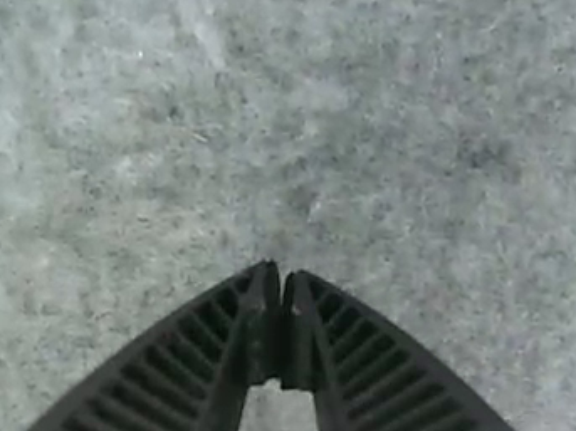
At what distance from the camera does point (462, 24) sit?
0.16m

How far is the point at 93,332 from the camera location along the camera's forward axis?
6.29 inches

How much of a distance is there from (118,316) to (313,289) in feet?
0.16

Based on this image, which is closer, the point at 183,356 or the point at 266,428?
the point at 183,356

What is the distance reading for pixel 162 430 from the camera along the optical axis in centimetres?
9.6

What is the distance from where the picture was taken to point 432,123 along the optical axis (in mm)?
162

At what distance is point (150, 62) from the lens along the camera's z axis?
0.16 m

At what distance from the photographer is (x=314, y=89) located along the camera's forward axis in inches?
6.25

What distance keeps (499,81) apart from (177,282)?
0.265ft

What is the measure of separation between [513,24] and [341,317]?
8.1cm

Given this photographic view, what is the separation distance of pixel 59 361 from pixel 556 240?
10.8cm

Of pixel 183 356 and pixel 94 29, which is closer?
pixel 183 356

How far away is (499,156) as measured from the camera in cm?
16.3

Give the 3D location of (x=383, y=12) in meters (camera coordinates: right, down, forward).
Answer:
(0.020, -0.043, 0.159)

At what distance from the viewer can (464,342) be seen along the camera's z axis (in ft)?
0.55

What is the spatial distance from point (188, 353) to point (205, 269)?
1.92 inches

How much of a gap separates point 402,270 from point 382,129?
0.03 metres

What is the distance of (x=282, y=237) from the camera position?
16.1 centimetres

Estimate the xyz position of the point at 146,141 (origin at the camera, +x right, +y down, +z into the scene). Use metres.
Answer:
(-0.029, -0.015, 0.157)

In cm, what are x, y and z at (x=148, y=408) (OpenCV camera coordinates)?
(-1.8, 2.4, 10.0)

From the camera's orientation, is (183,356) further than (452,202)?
No
